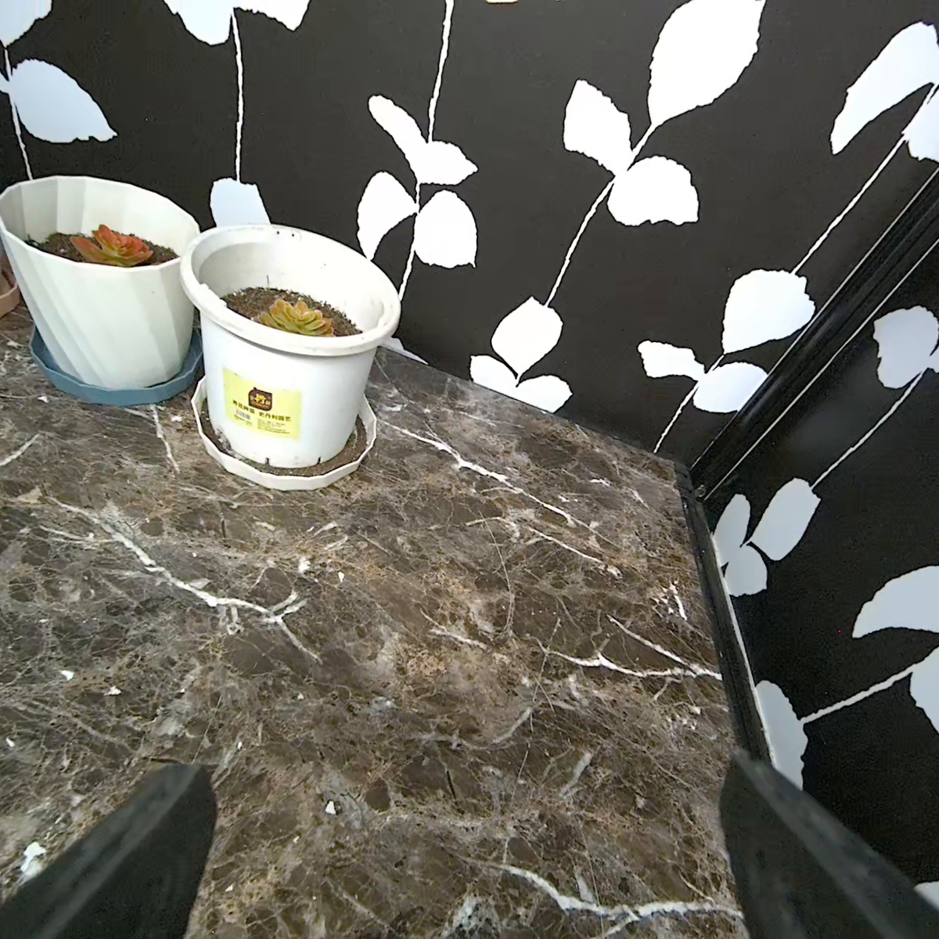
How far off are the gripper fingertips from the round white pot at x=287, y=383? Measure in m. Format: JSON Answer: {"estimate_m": 0.358}
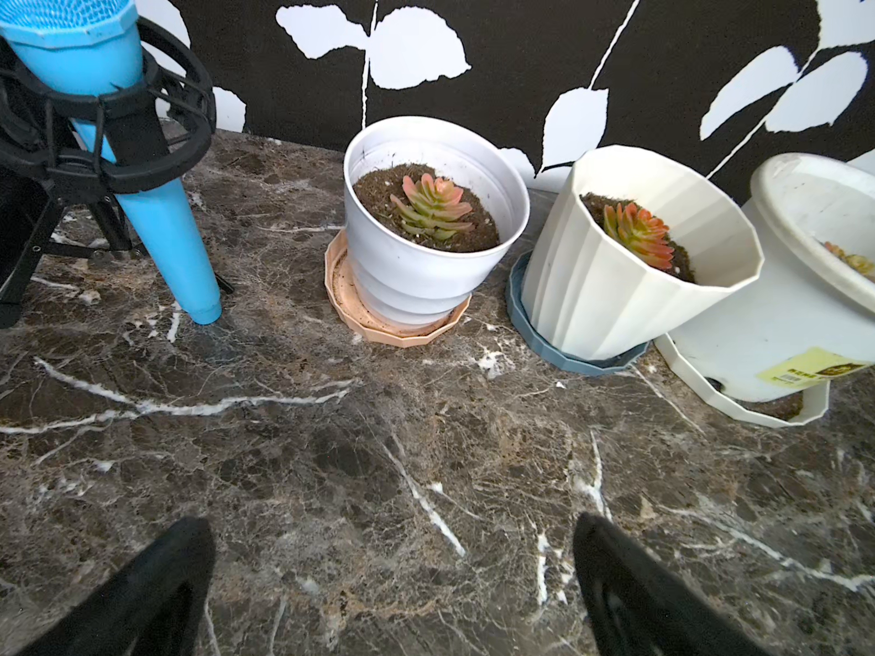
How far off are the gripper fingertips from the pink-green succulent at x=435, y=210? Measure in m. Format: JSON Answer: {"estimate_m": 0.215}
